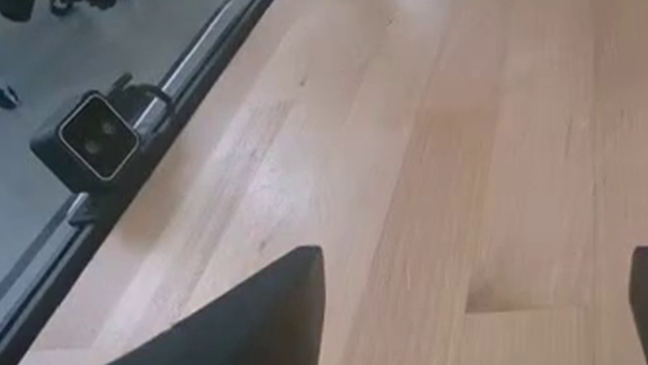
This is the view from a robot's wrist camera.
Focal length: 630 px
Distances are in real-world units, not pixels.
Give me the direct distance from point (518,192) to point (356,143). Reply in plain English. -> A string stretched from point (518,192) to point (356,143) would measure 4.3 inches.
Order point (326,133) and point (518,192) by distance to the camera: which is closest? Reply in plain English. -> For point (326,133) versus point (518,192), closer to the camera is point (518,192).
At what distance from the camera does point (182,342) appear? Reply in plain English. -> Along the camera's viewing axis, point (182,342) is 2.9 inches out.
